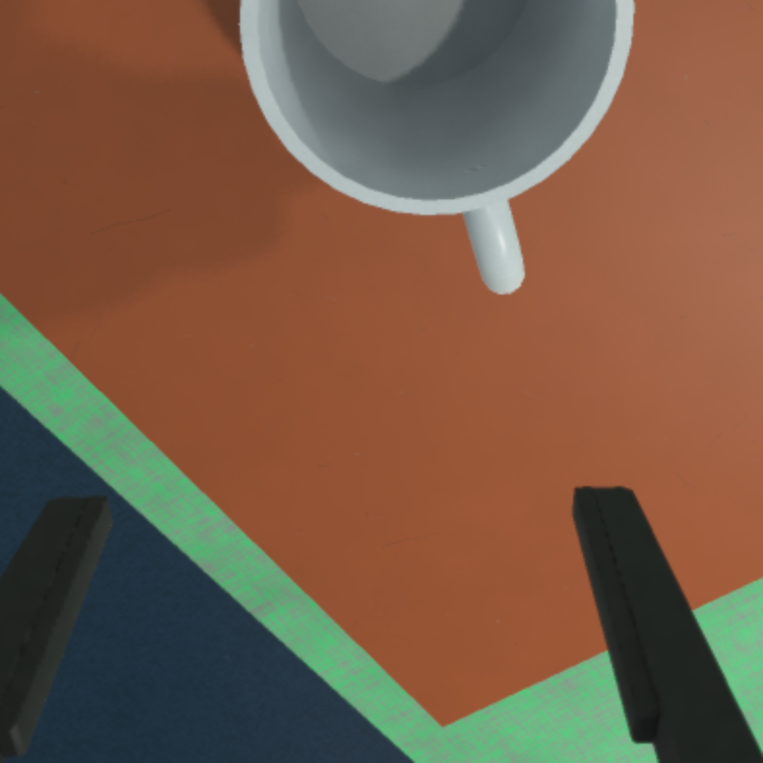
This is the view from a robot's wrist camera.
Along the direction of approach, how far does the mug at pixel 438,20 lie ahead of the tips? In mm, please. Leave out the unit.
149
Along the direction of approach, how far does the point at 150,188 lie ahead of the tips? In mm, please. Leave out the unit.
150
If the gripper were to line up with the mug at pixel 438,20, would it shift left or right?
right
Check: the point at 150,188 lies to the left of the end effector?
yes
